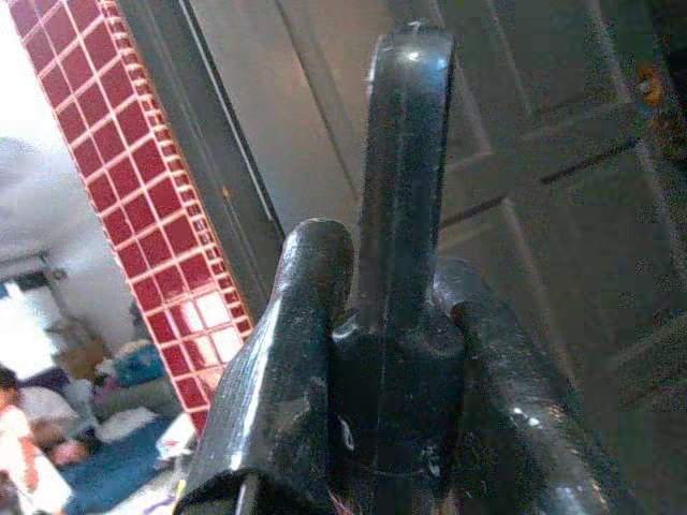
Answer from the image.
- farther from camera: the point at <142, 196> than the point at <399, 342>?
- yes
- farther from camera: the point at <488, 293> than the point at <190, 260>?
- no
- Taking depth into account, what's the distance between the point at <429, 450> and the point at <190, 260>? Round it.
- About 47 cm.
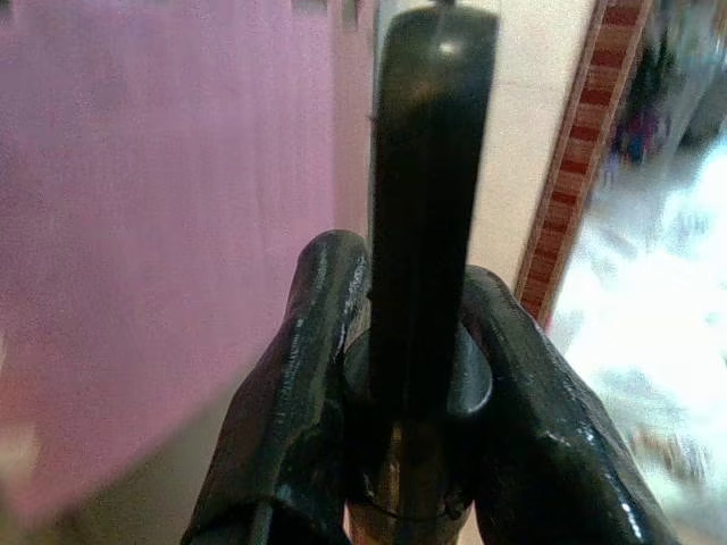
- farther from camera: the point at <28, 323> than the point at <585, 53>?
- no
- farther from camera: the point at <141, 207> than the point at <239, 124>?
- no
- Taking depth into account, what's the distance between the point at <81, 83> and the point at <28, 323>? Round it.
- About 16 cm.
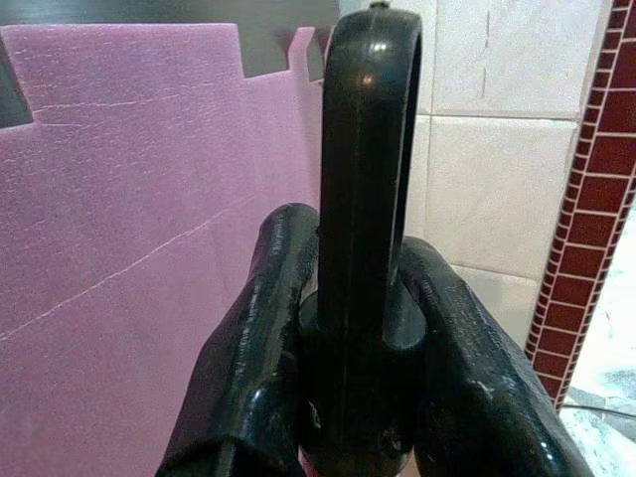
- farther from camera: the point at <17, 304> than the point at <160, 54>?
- no
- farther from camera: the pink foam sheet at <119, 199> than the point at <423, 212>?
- no
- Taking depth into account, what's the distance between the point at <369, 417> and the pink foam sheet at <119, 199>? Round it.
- About 20 cm.
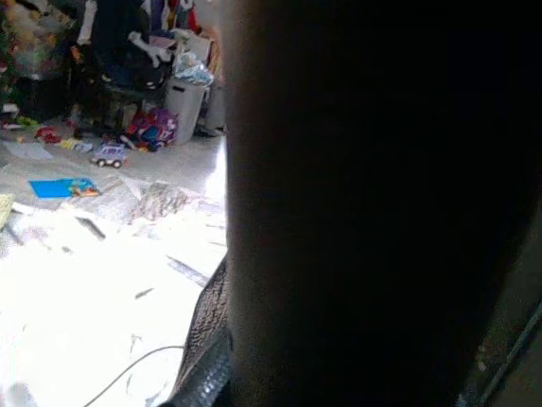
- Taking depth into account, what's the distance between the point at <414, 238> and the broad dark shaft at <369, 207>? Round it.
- About 1 cm.
